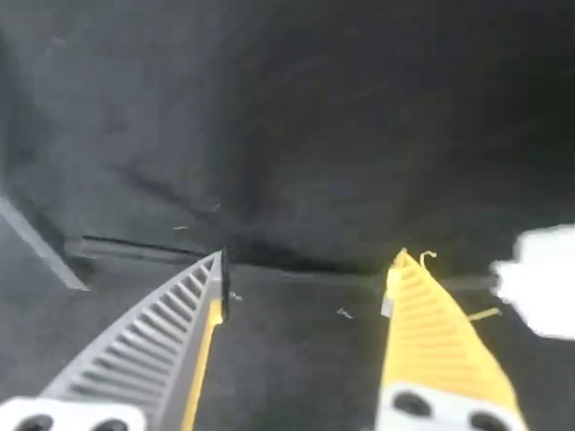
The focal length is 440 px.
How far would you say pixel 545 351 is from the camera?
0.169 meters

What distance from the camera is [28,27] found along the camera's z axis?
0.356 ft

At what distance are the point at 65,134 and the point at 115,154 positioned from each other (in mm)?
14

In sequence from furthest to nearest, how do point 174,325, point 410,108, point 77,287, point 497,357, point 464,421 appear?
point 497,357, point 77,287, point 410,108, point 174,325, point 464,421

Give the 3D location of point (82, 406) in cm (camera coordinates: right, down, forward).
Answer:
(-3.3, 3.1, 7.1)

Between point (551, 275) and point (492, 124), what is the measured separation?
0.061 metres

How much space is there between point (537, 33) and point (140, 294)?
141mm

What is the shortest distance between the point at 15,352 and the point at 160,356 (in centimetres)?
10.6

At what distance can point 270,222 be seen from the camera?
0.138 meters

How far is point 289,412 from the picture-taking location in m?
0.180

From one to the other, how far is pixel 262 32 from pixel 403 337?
0.269 ft

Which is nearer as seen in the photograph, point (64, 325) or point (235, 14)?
point (235, 14)

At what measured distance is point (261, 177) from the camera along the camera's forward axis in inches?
5.15

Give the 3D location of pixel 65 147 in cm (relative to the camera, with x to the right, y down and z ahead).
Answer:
(-6.4, -2.0, 12.4)

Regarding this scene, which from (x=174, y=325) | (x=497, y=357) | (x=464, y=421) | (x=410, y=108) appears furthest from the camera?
(x=497, y=357)

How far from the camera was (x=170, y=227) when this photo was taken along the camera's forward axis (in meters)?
0.137

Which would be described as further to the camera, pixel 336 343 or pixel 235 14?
pixel 336 343

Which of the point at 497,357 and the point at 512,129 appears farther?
the point at 497,357

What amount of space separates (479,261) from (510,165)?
34 mm

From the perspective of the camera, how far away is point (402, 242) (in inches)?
5.67

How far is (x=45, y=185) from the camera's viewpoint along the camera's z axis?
0.129 m

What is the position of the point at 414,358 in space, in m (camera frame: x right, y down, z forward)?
(0.025, 0.029, 0.090)

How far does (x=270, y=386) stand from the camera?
17.2 cm
